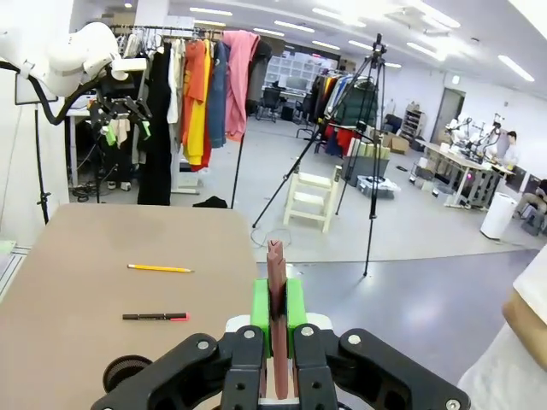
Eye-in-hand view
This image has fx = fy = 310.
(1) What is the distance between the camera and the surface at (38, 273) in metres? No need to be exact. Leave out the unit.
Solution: 0.6
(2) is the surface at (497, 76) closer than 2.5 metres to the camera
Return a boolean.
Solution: false
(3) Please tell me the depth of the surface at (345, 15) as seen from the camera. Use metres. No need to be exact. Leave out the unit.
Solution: 4.4
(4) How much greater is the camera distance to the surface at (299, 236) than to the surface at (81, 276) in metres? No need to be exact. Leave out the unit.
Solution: 2.2
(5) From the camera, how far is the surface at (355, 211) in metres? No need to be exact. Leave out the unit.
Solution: 3.5
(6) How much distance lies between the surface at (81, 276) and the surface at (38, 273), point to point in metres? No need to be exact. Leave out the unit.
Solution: 0.1
